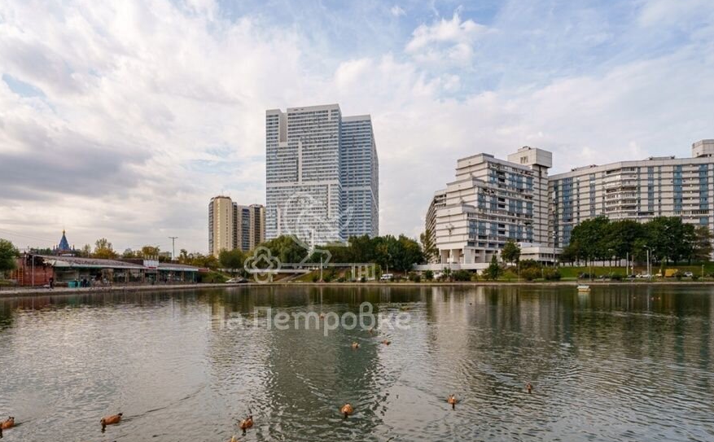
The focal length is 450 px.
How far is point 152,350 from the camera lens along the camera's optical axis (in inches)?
1098

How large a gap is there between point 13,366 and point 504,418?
2481cm

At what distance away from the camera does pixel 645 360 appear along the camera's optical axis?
27116mm

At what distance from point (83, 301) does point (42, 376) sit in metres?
52.6

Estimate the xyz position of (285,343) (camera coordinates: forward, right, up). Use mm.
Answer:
(31446, -5289, -8985)

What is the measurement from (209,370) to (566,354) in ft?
70.6

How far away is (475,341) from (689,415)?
16.3 m

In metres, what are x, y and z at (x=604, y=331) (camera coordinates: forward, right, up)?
(37.95, 19.60, -9.10)

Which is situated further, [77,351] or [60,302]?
[60,302]

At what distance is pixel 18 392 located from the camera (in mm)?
17905

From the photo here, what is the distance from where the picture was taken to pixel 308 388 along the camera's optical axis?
67.1ft

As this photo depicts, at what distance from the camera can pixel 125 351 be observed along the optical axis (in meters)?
27.3

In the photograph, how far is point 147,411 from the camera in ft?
53.9

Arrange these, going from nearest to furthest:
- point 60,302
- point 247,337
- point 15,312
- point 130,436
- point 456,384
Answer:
1. point 130,436
2. point 456,384
3. point 247,337
4. point 15,312
5. point 60,302

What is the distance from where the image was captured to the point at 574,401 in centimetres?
1912

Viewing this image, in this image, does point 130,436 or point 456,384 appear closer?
point 130,436

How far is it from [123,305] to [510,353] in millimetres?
52811

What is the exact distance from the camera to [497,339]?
34.3 m

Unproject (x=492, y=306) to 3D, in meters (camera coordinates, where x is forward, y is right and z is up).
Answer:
(59.34, 17.01, -11.29)

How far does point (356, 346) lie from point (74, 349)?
18.8 m

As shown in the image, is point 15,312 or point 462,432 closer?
point 462,432

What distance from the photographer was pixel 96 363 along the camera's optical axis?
23.8 metres

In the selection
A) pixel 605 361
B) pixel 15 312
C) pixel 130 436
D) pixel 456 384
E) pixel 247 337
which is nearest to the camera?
pixel 130 436
